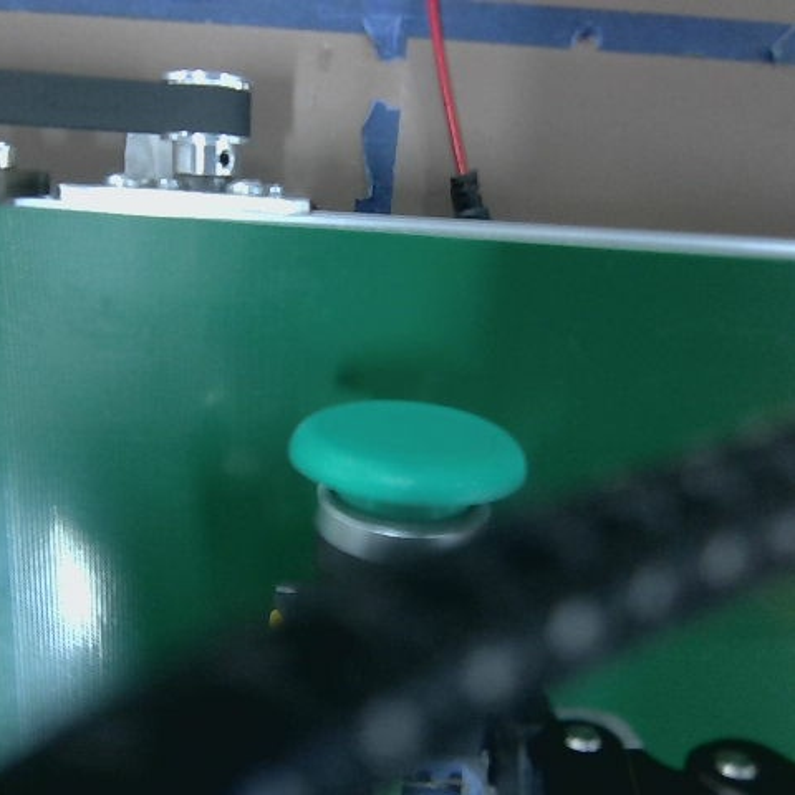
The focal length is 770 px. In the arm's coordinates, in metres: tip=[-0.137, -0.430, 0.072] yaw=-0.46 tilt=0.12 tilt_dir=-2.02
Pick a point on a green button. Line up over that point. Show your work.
Green button: pixel (401, 459)
Going straight down, the gripper lands at: (372, 654)
Offset right in the image ≈ 0.004 m
Offset up in the image ≈ 0.053 m
Image right, in the arm's axes = (cos(yaw), sin(yaw)) = (cos(-0.46), sin(-0.46)) = (0.896, -0.444)
Image up, in the arm's axes = (-sin(yaw), cos(yaw)) = (0.444, 0.896)
Move = offset right * image right + offset up * image up = 0.004 * (0.896, -0.444) + 0.053 * (0.444, 0.896) = (0.027, 0.046) m
New position = tip + move = (-0.137, -0.430) + (0.027, 0.046) = (-0.110, -0.384) m
Length of the move = sqrt(0.027^2 + 0.046^2) = 0.053 m
Lined up before moving (within 0.02 m)? 0.053 >= 0.02, so no
